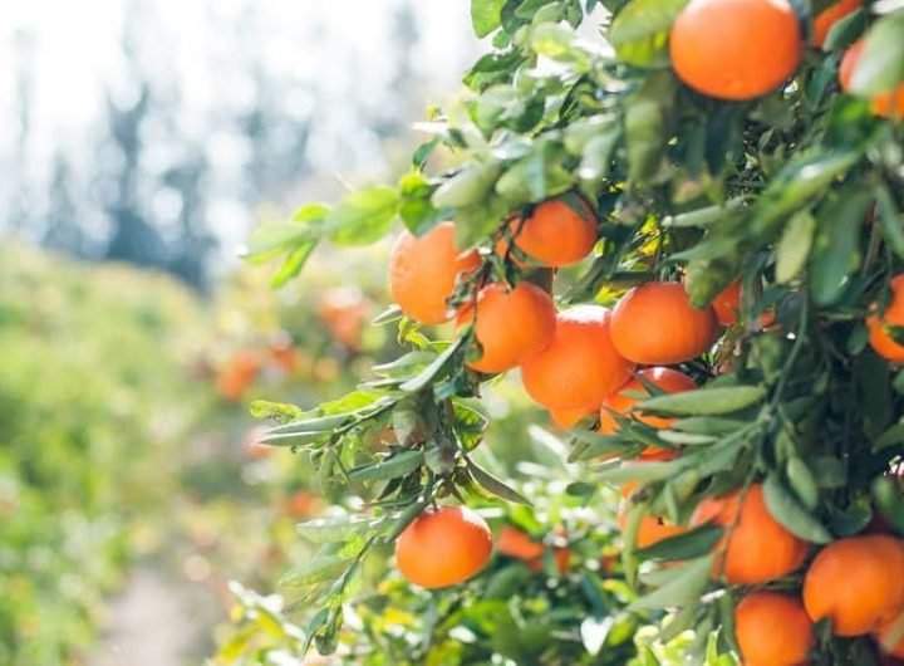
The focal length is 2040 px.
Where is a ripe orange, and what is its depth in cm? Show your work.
Pixel: (750, 538)
Edge pixels: (706, 499), (787, 573)
Size in the image = sqrt((787 - 706)**2 + (573 - 499)**2) = 110 px
Actual size ~ 6.2 cm
Distance = focal length * actual size / size in the image = 2040 * 6.2 / 110 = 115.0 cm
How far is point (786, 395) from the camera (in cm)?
118.8
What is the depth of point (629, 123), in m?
1.061
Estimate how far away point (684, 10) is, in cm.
106.9
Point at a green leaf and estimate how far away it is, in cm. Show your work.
Pixel: (704, 401)
Edge pixels: (637, 407), (765, 395)
Size in the image = sqrt((765 - 637)**2 + (407 - 395)**2) = 129 px
Actual size ~ 7.4 cm
Distance = focal length * actual size / size in the image = 2040 * 7.4 / 129 = 117.0 cm
